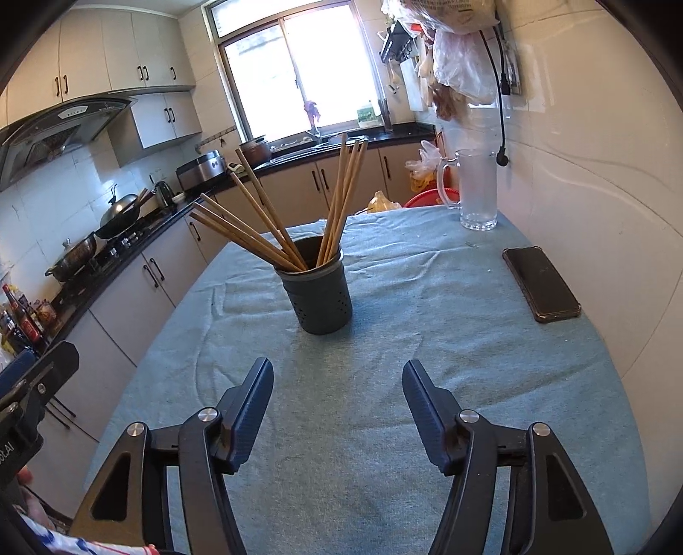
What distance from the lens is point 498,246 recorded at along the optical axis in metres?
0.39

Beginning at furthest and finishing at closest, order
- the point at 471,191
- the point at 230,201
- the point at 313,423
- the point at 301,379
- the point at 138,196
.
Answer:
1. the point at 230,201
2. the point at 138,196
3. the point at 471,191
4. the point at 301,379
5. the point at 313,423

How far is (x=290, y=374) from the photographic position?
0.964ft

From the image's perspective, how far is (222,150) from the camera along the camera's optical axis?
5.899 ft

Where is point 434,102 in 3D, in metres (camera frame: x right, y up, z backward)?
(0.396, 0.782, -0.797)

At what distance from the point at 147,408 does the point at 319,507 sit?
285 millimetres

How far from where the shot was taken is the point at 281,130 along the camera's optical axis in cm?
179.9

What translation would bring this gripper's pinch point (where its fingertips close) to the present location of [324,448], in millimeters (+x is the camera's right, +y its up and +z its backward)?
(-13, -106, -85)

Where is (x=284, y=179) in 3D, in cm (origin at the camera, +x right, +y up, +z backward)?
(-31.4, 69.9, -144.7)

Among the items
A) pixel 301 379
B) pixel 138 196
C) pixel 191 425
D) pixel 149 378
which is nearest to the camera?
pixel 191 425

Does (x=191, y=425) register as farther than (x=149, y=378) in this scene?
No

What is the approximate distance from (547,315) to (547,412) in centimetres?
13.0

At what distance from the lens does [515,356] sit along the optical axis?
23.3 cm

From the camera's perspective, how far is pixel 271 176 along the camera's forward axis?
4.727 feet

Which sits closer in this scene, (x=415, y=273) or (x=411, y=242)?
(x=415, y=273)

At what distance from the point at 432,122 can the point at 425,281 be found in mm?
1296

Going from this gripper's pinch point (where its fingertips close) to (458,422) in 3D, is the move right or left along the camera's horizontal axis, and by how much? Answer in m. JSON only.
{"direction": "right", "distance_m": 0.038}

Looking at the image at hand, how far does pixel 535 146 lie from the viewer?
15.22 inches

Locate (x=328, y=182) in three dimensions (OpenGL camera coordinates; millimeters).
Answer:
(-51, 661, -1445)

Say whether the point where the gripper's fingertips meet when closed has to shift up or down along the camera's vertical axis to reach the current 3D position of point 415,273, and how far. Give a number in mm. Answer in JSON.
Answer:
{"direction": "up", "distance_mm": 70}

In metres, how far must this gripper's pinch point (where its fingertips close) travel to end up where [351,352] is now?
0.17

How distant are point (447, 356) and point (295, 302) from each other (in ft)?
0.61

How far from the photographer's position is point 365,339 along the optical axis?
1.026 ft

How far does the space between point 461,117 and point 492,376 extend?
987mm

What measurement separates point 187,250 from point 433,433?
4.921ft

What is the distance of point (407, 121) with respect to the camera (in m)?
1.55

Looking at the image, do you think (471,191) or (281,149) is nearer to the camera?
(471,191)
